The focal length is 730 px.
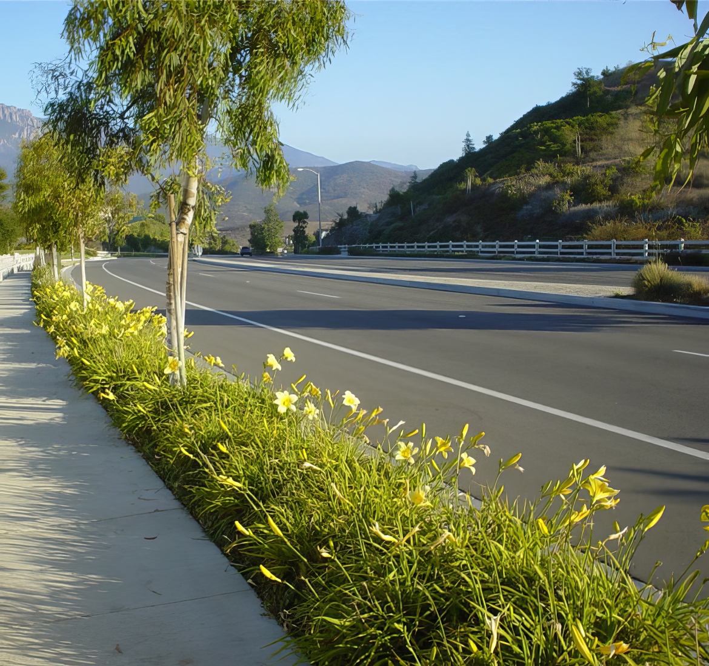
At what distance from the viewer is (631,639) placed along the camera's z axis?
252cm

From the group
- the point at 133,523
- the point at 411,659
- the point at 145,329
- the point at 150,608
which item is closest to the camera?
the point at 411,659

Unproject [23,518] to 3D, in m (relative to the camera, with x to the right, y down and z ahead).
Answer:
(-1.98, 1.11, 4.36)

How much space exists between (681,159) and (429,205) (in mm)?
72096

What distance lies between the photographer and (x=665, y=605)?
8.42 feet

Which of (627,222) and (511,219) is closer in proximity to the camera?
(627,222)

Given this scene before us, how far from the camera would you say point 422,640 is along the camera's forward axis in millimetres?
2637

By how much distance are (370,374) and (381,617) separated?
6.21 m

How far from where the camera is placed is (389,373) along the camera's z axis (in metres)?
8.91

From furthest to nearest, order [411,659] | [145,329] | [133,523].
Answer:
[145,329]
[133,523]
[411,659]

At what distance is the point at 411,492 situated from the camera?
369cm

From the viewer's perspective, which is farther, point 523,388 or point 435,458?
point 523,388

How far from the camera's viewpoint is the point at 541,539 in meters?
2.94

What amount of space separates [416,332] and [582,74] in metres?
76.4

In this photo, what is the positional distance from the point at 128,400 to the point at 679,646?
5.15m

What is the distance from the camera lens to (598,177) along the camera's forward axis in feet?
178

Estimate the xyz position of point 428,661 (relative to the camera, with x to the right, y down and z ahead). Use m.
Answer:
(0.25, 1.11, 2.46)

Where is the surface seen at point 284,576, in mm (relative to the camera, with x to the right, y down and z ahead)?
(-327, 1138, 3398)

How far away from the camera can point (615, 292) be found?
18938 mm

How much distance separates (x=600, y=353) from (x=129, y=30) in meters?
7.38

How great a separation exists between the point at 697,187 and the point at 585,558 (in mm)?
55393

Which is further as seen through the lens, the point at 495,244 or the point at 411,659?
the point at 495,244

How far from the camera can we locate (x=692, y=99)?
1.94 m
